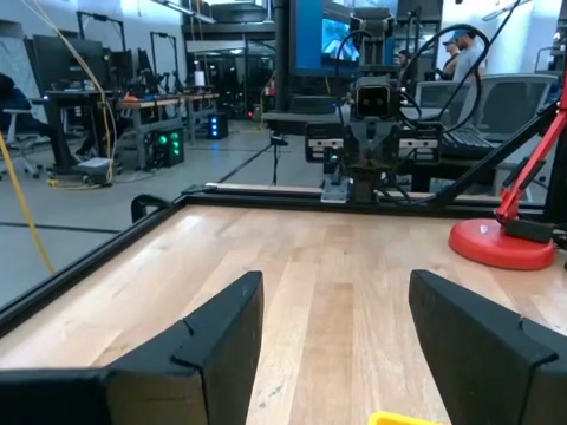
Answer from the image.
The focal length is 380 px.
the surface at column 253, row 108 camera range	558.2cm
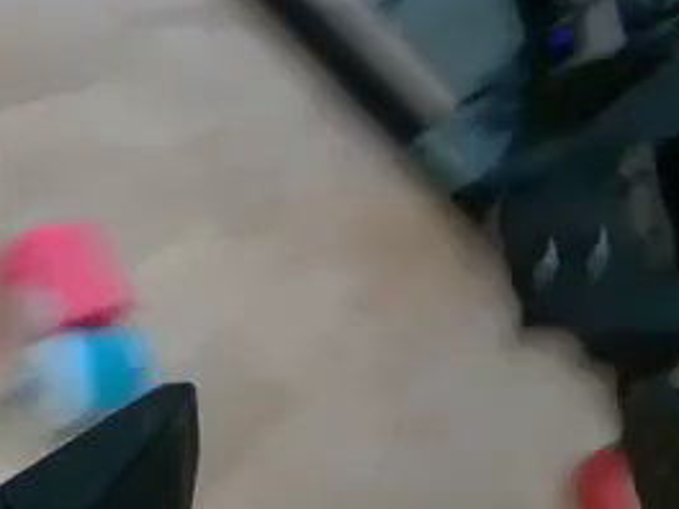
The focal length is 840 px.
the surface at column 37, row 70 camera range	40.7cm
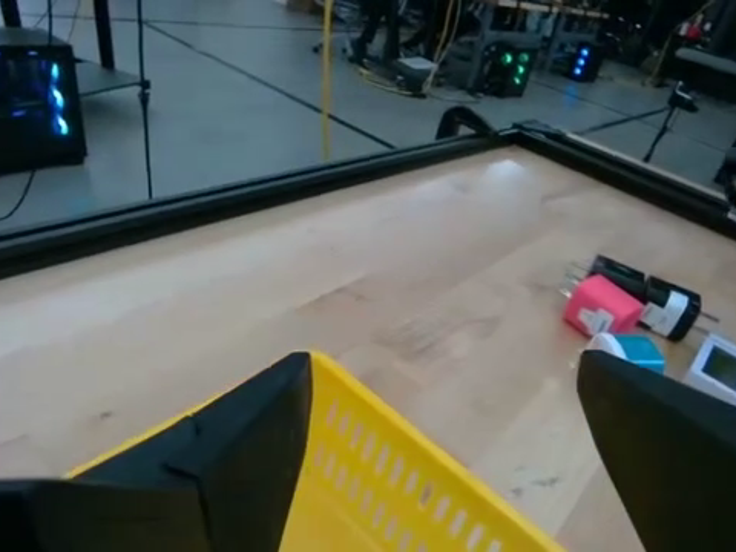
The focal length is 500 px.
the surface at column 308, row 220 camera range	40.9cm
